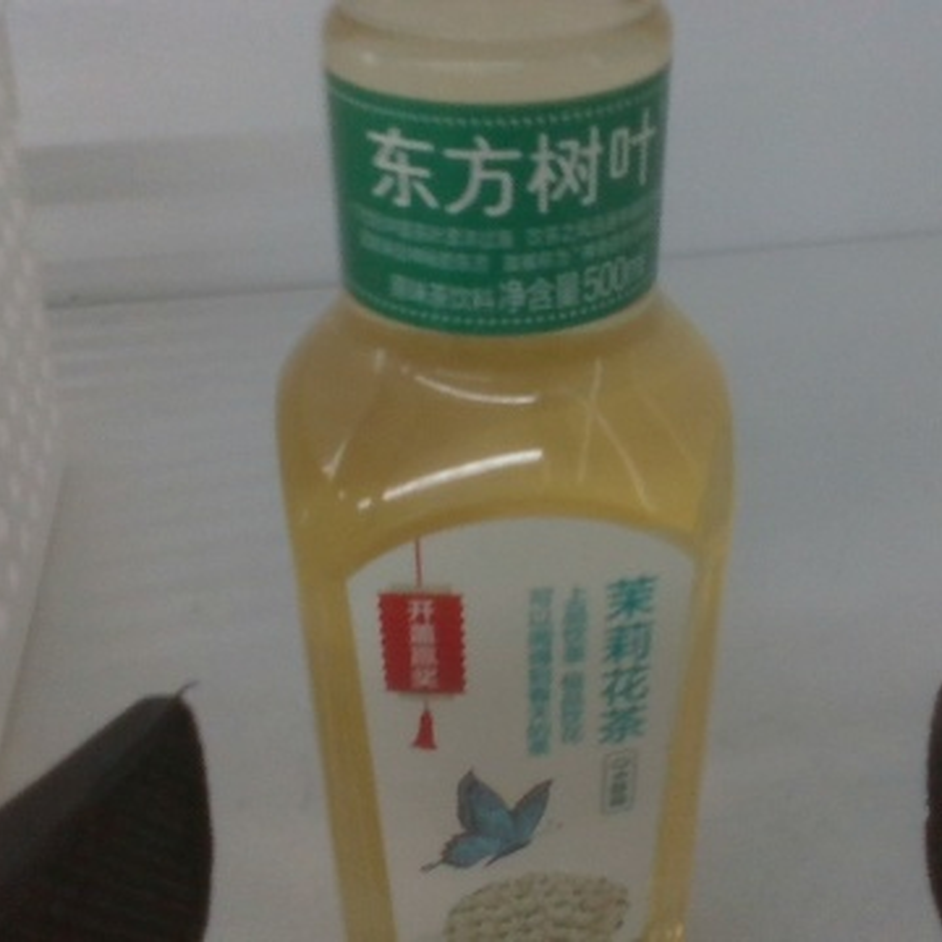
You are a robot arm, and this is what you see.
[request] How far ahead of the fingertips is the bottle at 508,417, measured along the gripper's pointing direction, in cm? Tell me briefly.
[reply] Along the tool axis, the bottle at 508,417 sits beyond the tool tip by 3.5 centimetres.
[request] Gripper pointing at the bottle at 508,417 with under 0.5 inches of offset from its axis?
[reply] Nope.
